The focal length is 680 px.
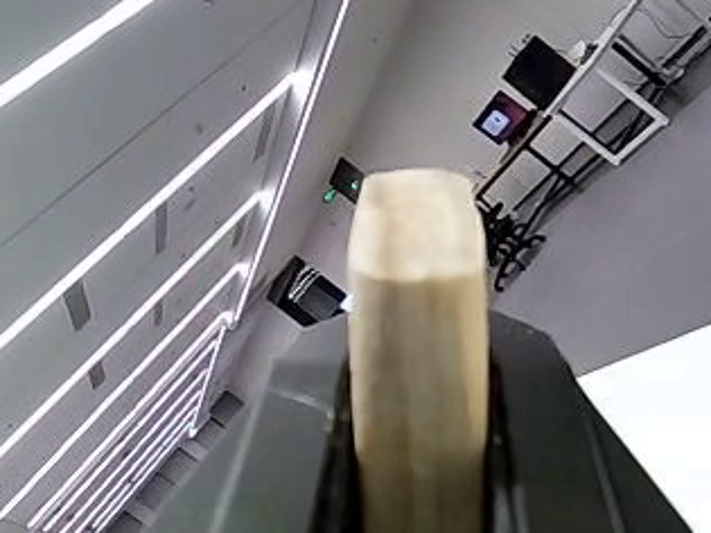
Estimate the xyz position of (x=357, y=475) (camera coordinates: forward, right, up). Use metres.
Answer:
(0.071, 0.000, -0.022)

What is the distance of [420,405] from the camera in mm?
68

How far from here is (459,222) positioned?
7.2cm

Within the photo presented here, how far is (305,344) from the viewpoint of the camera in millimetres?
83

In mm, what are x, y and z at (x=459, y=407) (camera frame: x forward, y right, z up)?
(68, 11, -14)

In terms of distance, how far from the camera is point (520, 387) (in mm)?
75

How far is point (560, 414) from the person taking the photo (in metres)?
0.071

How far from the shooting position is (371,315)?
6.6 centimetres

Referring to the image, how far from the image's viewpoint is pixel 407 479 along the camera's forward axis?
0.070 meters

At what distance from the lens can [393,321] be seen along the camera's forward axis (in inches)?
2.59

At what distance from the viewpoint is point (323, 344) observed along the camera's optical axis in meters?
0.082
